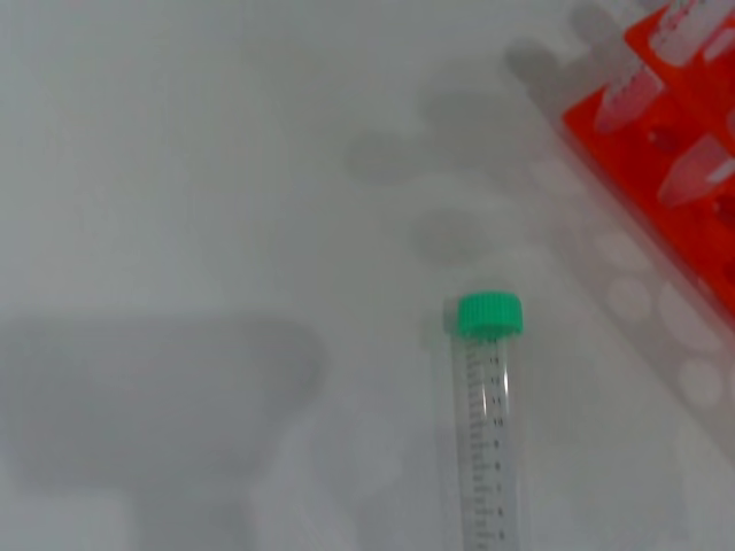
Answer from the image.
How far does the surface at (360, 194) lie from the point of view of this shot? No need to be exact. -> about 248 millimeters
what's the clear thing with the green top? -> a plastic centrifuge tube
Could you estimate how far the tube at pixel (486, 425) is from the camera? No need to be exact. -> about 227 millimeters
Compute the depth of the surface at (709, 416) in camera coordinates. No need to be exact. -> about 244 millimeters
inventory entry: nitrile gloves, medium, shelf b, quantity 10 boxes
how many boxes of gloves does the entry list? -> 10 boxes
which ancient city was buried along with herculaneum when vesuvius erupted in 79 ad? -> pompeii
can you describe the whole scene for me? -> a clear graduated tube with a green screw cap lies on a pale grey-white surface, running off the bottom of the picture. in the upper right corner there's part of a red rack with small pointed tubes in it. soft grey shadows fall across the surface, including a big one at the lower left.
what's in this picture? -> a clear tube with a green cap lies on a pale surface, near a red rack holding small tubes.
